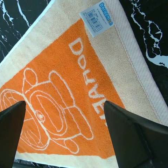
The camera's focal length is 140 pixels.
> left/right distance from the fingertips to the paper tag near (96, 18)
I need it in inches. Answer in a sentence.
The left/right gap between the gripper fingers and the paper tag near (96, 18) measures 1.6in right.
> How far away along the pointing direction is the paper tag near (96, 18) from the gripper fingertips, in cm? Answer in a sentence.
Counting only the direction the gripper points, the paper tag near (96, 18) is ahead of the jaw tips by 9.6cm.
